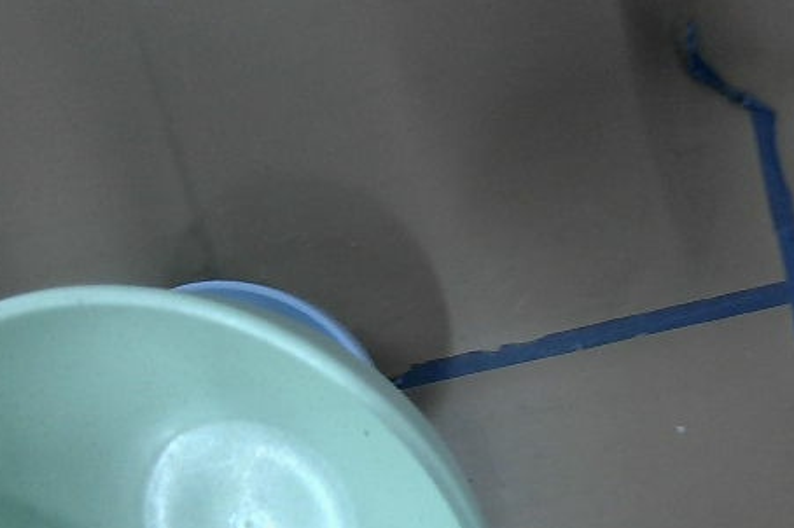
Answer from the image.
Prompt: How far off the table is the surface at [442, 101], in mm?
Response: Its height is 0 millimeters.

